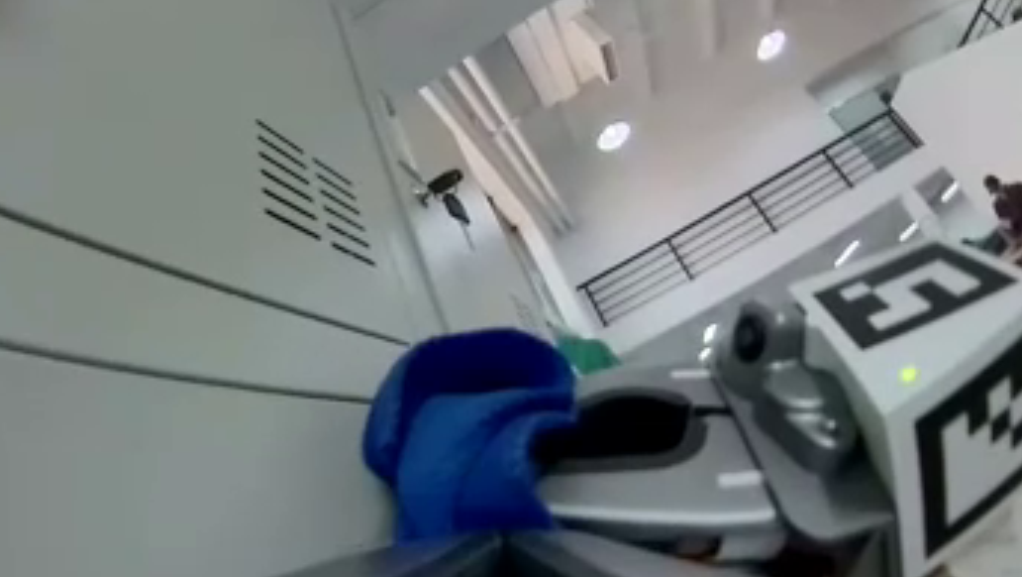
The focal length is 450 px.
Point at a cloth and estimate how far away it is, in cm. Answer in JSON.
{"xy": [459, 417], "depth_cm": 12.0}
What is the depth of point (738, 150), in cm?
537.4
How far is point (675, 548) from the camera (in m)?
0.11
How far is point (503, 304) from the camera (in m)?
0.38
